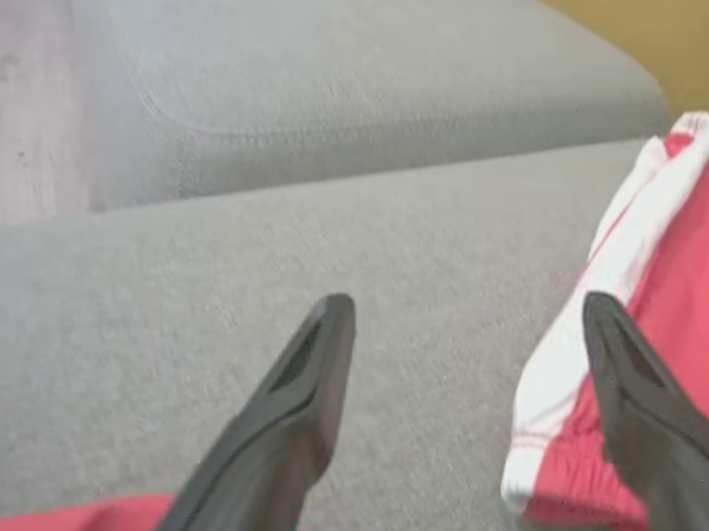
A string stretched from pixel (310, 436) to pixel (678, 441) would measure 4.9 cm.
Going straight from pixel (69, 348) to pixel (206, 287) covers 5.1 cm.
Along the camera's viewing axis, pixel (135, 285) is 24.4 cm out.
From where the picture was taken, pixel (206, 287) is about 24.3 cm away.
